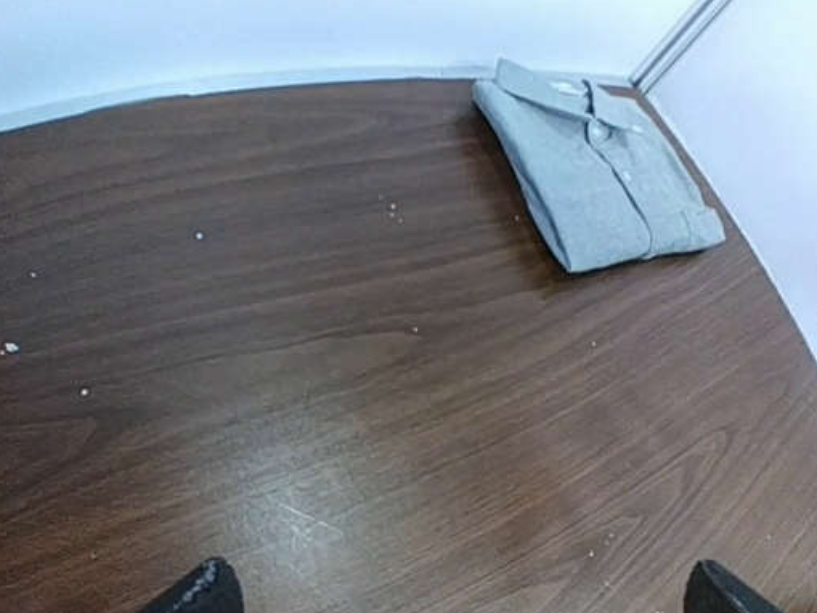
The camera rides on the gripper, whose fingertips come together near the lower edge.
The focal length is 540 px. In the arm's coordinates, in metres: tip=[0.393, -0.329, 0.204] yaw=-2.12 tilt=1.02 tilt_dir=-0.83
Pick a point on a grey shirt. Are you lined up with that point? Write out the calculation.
Grey shirt: at (612, 198)
Going straight down, the gripper lands at: (305, 596)
Error right in the image ≈ 0.219 m
Error up in the image ≈ 0.325 m
Image right, in the arm's axes = (cos(yaw), sin(yaw)) = (cos(-2.12), sin(-2.12)) = (-0.522, -0.853)
Image up, in the arm's axes = (-sin(yaw), cos(yaw)) = (0.853, -0.522)
Move = error right * image right + error up * image up = 0.219 * (-0.522, -0.853) + 0.325 * (0.853, -0.522) = (0.163, -0.356) m
Goal = tip + move = (0.393, -0.329) + (0.163, -0.356) = (0.556, -0.685) m
Distance to move = sqrt(0.163^2 + (-0.356)^2) = 0.392 m
Lined up (within 0.02 m)? 0.392 >= 0.02, so no
